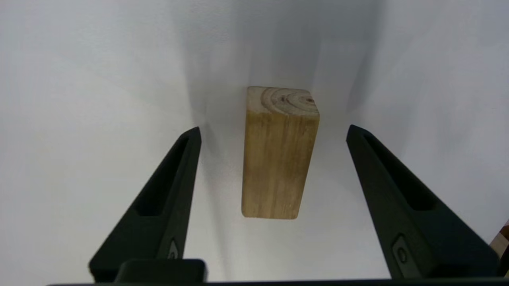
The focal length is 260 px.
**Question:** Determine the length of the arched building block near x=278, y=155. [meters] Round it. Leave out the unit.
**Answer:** 0.06

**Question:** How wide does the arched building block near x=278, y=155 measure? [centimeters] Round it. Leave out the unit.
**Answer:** 3

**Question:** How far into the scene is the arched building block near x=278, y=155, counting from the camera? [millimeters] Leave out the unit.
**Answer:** 104

